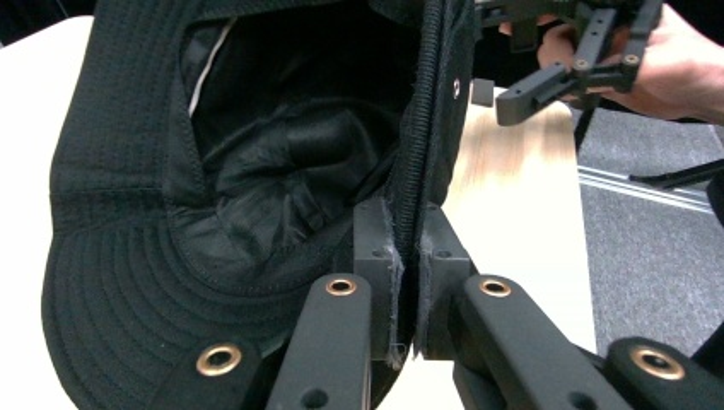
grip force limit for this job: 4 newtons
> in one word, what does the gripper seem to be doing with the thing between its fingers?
gripping
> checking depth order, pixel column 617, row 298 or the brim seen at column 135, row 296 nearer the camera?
the brim seen at column 135, row 296
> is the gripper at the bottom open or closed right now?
closed on some black fabric
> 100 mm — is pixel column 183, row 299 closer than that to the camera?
no
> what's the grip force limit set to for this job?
the grip force limit is 4 newtons.
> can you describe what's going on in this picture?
a dark gripper is pinching the edge of a black cap, which is turned so its inside and stitched brim show. the cap is over a pale table, with a grey floor off to the right. a person's hand is near another dark gripper mechanism at the top right.
